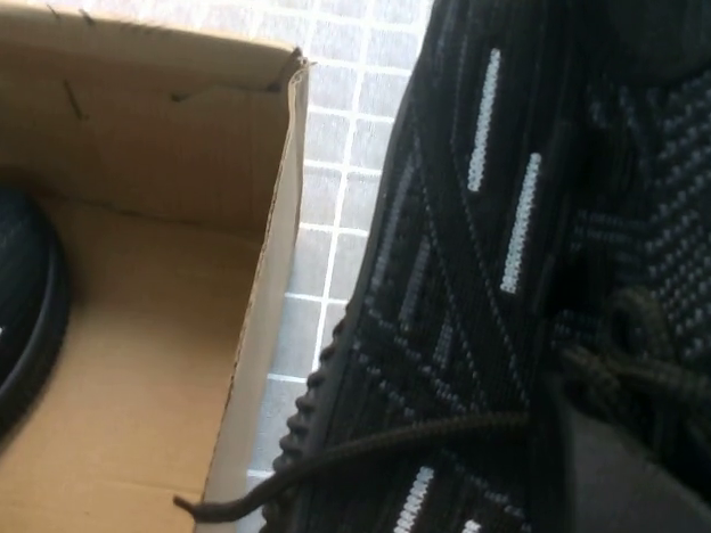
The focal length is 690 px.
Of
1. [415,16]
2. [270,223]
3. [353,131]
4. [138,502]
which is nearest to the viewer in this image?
[270,223]

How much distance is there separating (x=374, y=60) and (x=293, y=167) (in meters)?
0.222

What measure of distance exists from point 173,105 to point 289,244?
0.081 m

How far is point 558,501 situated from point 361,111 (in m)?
0.424

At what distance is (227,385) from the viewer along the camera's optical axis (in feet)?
1.085

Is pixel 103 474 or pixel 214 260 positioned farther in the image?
pixel 214 260

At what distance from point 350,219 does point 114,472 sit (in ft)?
0.602

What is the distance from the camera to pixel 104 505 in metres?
0.296

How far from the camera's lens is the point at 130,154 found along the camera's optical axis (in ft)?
1.103

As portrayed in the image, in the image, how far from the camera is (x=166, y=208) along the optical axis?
14.61 inches

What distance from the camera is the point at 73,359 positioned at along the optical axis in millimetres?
332

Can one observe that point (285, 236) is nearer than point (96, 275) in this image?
Yes

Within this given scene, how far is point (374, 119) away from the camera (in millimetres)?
448

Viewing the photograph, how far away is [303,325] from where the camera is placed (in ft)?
1.176

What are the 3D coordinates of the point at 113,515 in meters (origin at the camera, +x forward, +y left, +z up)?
(0.294, 0.103, -0.106)

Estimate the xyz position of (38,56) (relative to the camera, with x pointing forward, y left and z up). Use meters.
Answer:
(0.291, 0.132, 0.087)

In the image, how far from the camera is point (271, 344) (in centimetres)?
31.8
